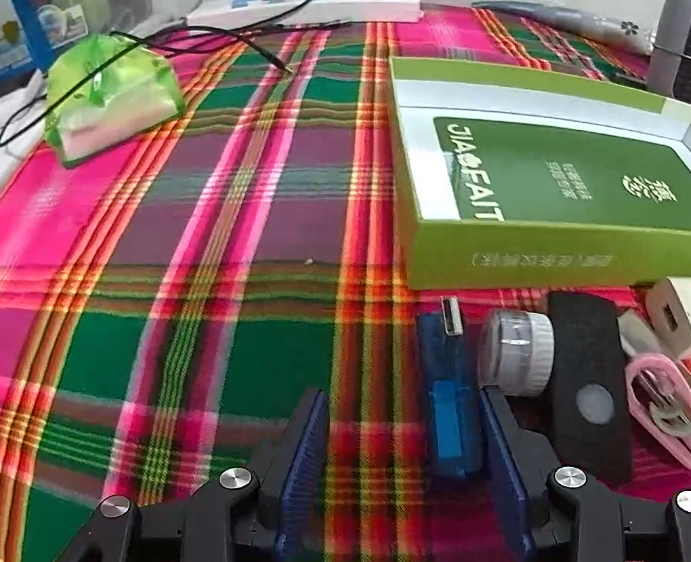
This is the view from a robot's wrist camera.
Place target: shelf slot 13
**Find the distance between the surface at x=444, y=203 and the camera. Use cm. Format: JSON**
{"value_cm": 18.1}

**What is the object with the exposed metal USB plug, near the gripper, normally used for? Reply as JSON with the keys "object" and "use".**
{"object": "blue USB device", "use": "plugging into a USB port on a computer or similar device"}

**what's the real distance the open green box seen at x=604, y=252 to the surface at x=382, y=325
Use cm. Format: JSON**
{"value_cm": 8.7}

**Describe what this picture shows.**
A black and blue gripper reaches over a colourful checked cloth holding an open green box, a blue USB device, a small clear container with a white lid, a black object, a pink cable and a green plastic packet.

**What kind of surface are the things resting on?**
They are resting on a brightly coloured plaid cloth.

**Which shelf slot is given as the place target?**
Shelf slot 13

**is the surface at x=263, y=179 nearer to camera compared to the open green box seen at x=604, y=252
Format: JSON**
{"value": false}

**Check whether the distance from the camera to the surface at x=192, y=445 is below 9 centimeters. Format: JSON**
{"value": false}

